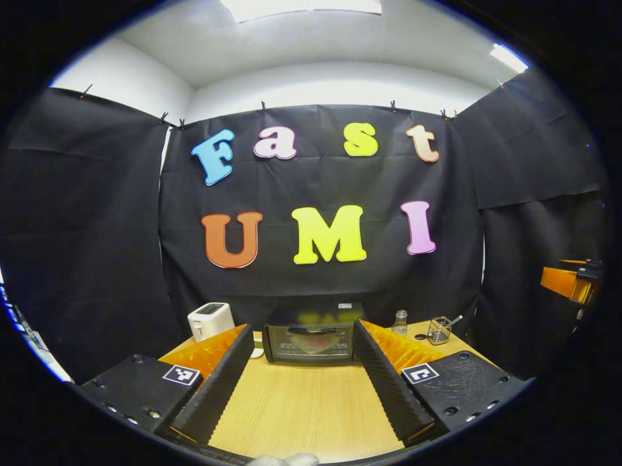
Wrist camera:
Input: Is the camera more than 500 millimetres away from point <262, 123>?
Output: yes
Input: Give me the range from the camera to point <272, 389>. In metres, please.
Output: 0.402 metres
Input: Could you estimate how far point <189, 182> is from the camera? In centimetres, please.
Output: 89.9 centimetres
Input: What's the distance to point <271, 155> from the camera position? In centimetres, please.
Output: 93.0 centimetres
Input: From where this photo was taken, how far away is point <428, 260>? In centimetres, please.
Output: 84.4 centimetres
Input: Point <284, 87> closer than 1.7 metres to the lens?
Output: yes
